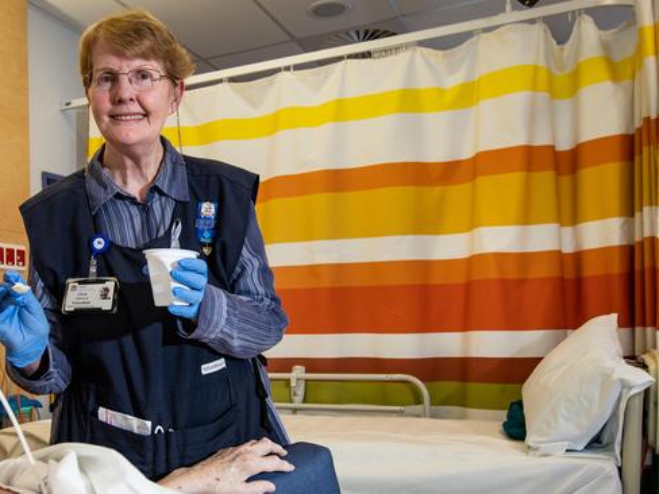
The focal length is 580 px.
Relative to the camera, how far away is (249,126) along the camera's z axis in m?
3.17

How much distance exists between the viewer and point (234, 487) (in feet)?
2.82

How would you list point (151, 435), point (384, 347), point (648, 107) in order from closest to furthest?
1. point (151, 435)
2. point (648, 107)
3. point (384, 347)

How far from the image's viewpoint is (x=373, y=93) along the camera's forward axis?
2.90 metres

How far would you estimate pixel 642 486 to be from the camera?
2133 millimetres

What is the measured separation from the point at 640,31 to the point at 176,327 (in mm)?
2120

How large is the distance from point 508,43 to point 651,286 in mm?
1215

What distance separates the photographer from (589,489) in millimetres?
1825

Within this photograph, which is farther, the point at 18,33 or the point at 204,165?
the point at 18,33

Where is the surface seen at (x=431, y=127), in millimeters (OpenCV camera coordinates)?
(490, -574, 2785)

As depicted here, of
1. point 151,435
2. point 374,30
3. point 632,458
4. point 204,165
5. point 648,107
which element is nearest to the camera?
point 151,435

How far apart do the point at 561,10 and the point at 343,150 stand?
115 centimetres

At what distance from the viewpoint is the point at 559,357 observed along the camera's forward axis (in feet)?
6.87

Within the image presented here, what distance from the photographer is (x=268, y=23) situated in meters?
3.55

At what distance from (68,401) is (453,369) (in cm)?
183

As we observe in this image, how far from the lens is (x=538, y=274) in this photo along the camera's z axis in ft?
8.22

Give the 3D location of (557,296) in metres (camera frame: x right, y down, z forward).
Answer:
(0.97, 0.21, 2.49)

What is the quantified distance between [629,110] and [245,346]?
6.68 feet

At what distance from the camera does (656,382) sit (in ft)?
6.05

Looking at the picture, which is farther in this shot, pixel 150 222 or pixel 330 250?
pixel 330 250

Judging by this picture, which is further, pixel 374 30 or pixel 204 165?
pixel 374 30

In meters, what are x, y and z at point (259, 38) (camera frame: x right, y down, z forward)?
(-0.45, -1.35, 3.75)

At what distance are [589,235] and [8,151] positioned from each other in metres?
2.98
